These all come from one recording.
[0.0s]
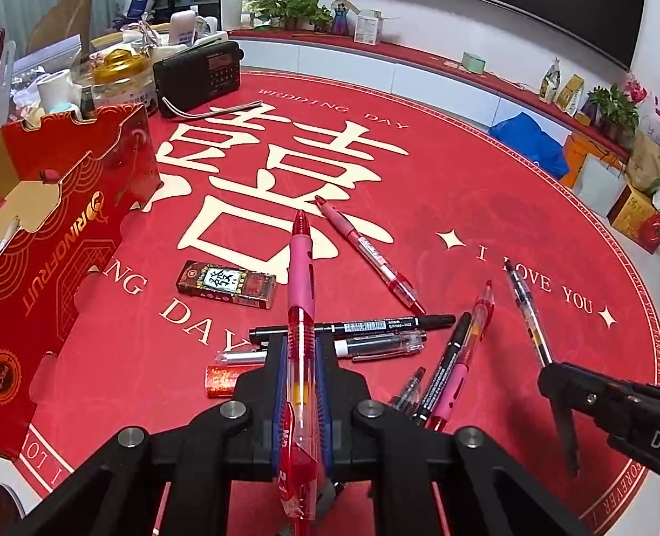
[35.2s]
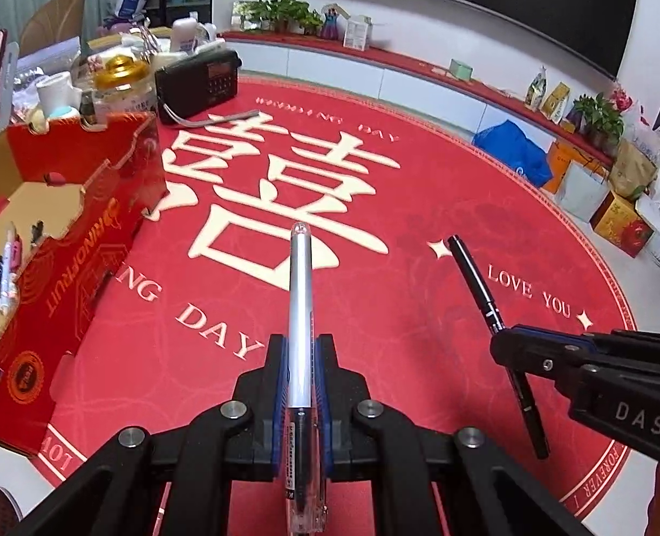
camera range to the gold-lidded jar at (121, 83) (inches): 13.7
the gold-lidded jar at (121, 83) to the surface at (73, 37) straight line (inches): 54.6
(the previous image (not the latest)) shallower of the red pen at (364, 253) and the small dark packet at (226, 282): small dark packet
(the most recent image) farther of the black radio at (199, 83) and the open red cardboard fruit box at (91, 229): black radio
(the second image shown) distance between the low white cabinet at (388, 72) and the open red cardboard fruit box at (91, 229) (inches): 66.1
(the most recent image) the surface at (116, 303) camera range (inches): 8.6
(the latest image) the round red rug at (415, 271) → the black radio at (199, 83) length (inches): 16.2
